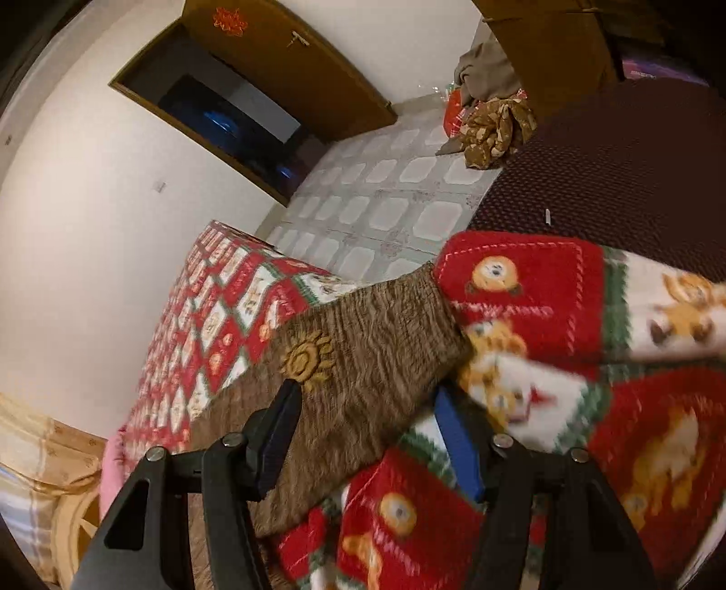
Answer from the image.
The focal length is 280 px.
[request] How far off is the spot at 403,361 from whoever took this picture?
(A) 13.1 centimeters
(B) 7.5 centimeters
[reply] (A)
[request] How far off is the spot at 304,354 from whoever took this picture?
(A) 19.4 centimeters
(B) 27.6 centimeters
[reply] (A)
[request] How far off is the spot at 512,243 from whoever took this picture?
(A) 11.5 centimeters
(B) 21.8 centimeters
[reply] (A)
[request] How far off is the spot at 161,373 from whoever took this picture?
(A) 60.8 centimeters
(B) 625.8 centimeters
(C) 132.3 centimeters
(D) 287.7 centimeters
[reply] (A)
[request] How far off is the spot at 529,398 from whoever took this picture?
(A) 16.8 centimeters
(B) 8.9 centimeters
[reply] (B)
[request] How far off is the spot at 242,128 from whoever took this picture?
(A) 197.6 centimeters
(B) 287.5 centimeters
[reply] (B)
